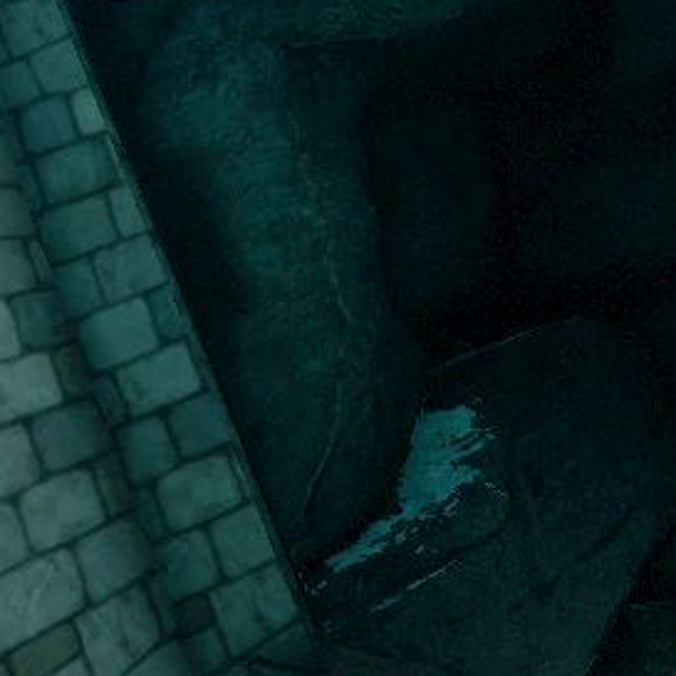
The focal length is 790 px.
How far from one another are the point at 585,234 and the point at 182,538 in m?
6.97

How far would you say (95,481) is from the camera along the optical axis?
14.5 feet

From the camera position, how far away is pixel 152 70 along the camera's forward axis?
5.66 m

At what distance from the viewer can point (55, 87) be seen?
15.5ft

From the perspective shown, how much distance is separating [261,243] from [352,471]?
6.36 feet

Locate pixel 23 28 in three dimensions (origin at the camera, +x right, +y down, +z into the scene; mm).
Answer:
(-1919, -1912, 4743)

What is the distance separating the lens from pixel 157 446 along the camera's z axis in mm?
4581

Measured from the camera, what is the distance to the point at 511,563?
8.17 meters

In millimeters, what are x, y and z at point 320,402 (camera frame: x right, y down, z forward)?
(-112, 428, 5947)

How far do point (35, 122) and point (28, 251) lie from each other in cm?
80

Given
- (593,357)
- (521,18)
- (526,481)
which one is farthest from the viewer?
(593,357)

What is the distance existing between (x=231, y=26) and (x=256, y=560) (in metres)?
3.69

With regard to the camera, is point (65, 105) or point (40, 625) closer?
point (40, 625)

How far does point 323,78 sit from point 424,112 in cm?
169

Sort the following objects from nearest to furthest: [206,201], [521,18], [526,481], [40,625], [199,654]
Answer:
[40,625] → [199,654] → [206,201] → [521,18] → [526,481]

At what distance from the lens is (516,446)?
8470mm

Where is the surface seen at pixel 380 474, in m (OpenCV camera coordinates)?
(0.37, 1.09, 6.88)

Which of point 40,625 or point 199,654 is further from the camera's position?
point 199,654

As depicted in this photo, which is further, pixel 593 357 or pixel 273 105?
pixel 593 357

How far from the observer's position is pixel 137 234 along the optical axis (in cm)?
468

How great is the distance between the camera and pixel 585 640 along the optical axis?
8695mm

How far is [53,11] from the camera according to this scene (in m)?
4.77

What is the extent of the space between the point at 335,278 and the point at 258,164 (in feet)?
3.37
